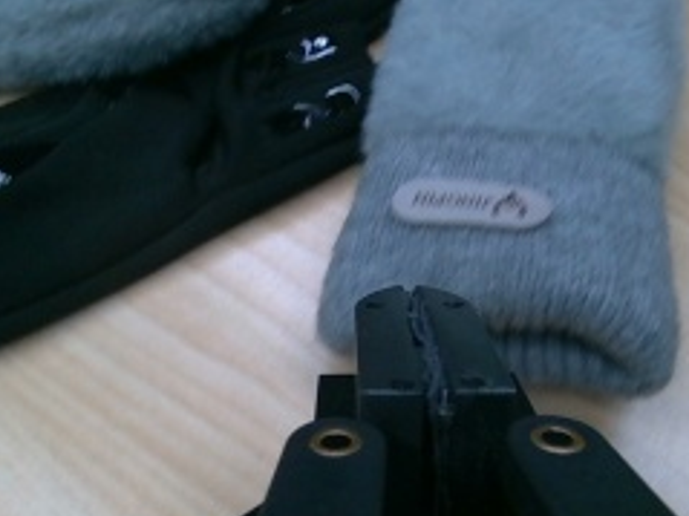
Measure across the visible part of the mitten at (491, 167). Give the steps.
Real size ≈ 7.8 cm
Endpoints: (367, 165), (664, 171)
Size in the image = √((664 − 367)² + (171 − 165)²) = 297 px
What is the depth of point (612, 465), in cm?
6.6
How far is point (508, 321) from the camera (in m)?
0.13
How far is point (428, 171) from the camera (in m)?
0.16
